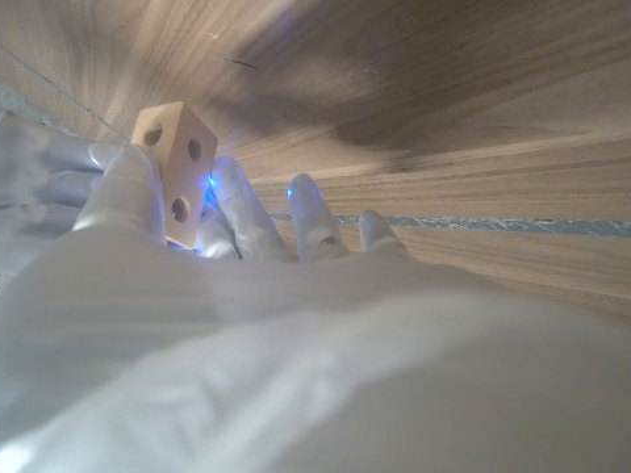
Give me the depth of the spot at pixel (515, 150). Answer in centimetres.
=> 17.7
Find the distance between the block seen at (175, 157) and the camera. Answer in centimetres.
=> 11.5
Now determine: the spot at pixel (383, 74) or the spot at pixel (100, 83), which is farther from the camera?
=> spot at pixel (100, 83)
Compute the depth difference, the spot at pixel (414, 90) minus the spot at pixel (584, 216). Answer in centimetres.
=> -3.3
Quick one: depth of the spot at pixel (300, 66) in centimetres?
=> 18.2
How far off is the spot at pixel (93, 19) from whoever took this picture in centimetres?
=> 22.1
